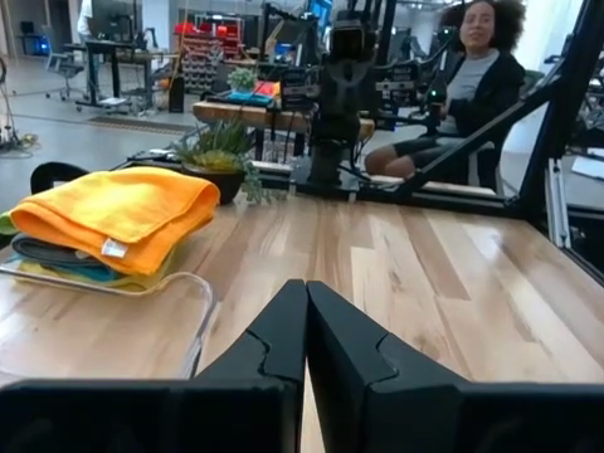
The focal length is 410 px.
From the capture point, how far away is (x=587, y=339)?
17.05 inches

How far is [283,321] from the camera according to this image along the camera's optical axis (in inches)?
3.07

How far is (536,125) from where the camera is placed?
779 millimetres

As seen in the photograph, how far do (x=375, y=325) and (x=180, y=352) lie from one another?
0.303 m

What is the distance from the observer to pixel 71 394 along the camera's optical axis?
0.033 metres

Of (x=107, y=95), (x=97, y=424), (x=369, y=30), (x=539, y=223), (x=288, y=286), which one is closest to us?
(x=97, y=424)

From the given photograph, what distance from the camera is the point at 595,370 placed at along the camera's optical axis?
0.387 metres

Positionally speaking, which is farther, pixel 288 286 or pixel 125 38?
pixel 125 38

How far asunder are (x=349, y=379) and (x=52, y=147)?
14.903 feet

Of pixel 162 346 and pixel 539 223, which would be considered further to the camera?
pixel 539 223

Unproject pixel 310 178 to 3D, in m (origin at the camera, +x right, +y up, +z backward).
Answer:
(0.014, 0.092, -0.779)

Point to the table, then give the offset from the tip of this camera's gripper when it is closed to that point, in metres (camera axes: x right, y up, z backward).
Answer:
(410,271), offset (0.136, -0.037, -0.422)

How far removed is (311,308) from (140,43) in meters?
5.672

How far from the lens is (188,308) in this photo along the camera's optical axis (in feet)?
1.320

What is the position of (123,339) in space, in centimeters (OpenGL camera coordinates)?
(-15.8, -10.0, -34.9)

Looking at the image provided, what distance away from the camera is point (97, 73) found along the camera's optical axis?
526.5 centimetres

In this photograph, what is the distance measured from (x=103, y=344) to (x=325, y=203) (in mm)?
481

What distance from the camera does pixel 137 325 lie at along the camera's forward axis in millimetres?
368
